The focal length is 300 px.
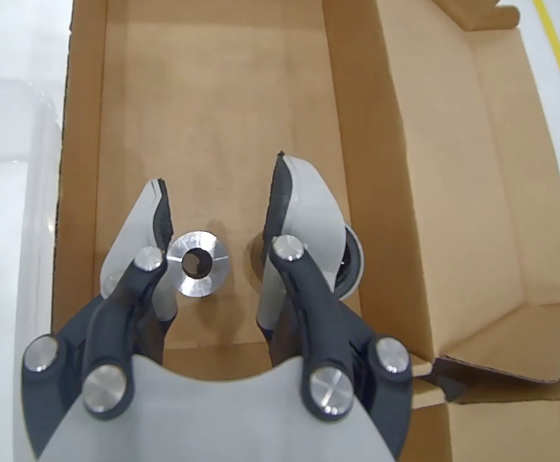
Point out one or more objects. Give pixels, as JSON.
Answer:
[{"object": "shiny metal bushing", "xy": [196, 272]}]

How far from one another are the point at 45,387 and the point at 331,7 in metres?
0.326

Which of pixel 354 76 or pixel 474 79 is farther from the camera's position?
pixel 474 79

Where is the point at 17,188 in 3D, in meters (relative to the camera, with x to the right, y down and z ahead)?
(-0.195, -0.029, 0.192)

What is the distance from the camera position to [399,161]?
0.693 ft

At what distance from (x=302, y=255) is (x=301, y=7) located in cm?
27.9

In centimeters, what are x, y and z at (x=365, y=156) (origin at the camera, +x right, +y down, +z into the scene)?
(6.5, -5.7, 24.0)

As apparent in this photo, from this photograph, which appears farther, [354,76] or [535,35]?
[535,35]

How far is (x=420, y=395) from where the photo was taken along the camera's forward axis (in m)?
0.195

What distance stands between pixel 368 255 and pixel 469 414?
11.3cm

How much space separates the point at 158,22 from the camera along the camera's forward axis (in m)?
0.224

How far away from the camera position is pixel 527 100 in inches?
13.59

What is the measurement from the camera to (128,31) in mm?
217

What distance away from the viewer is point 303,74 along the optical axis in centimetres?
25.9

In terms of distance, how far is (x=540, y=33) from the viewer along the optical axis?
52.83 inches

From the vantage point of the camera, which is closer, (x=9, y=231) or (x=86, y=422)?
(x=86, y=422)

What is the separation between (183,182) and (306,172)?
143 mm

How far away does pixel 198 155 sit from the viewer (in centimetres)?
23.0
